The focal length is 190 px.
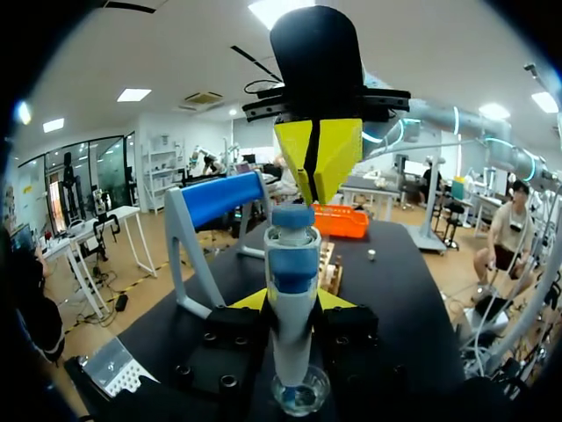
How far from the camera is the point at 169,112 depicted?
11.597 ft

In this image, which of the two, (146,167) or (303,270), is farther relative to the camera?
(146,167)

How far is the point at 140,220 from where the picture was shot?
10.425 feet

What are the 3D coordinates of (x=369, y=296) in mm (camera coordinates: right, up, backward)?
(193, -187, -402)

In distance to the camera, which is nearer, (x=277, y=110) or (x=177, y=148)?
(x=277, y=110)

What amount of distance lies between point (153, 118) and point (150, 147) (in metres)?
0.770

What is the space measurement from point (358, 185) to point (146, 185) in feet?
15.079

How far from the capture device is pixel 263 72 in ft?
8.152

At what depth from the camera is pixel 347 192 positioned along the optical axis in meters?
2.044

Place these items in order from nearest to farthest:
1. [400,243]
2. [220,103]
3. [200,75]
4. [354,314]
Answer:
[354,314] < [400,243] < [200,75] < [220,103]

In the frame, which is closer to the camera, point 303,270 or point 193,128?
point 303,270

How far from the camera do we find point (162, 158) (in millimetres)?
3745

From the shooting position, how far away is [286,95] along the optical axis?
126 mm

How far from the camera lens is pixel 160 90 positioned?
7.195ft

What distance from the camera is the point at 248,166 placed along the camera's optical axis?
2.600 meters

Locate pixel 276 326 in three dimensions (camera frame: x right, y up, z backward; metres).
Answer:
(-0.009, -0.063, -0.098)

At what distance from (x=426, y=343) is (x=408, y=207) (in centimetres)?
467.8

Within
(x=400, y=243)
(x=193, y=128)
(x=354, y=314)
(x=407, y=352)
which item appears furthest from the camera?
(x=193, y=128)

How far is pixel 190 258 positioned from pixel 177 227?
2.20 inches

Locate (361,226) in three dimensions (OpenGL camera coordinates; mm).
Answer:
(275, -24, -691)

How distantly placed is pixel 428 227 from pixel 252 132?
19.196ft

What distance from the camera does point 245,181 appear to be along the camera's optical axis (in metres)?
0.438

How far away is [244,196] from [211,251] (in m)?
1.773
